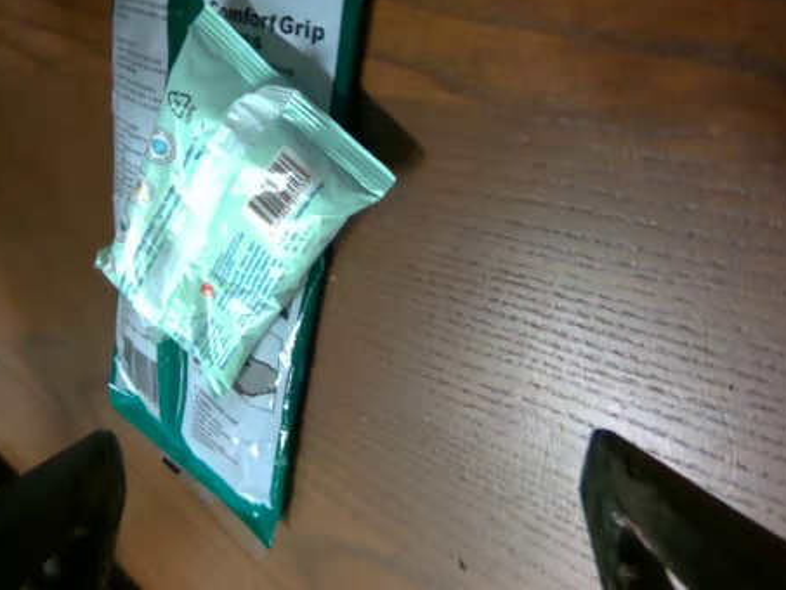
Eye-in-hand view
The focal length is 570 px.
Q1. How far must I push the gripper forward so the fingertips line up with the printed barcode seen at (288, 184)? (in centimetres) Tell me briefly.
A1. 10.4cm or so.

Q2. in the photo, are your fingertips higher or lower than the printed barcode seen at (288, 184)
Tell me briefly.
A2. In the photo, the fingertips appear lower than the printed barcode seen at (288, 184).

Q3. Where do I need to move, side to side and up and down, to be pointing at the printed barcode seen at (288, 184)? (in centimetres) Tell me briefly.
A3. It needs 1.9cm to the left and 2.3cm up.

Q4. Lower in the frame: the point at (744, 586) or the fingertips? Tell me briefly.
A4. The point at (744, 586) is lower in the frame.

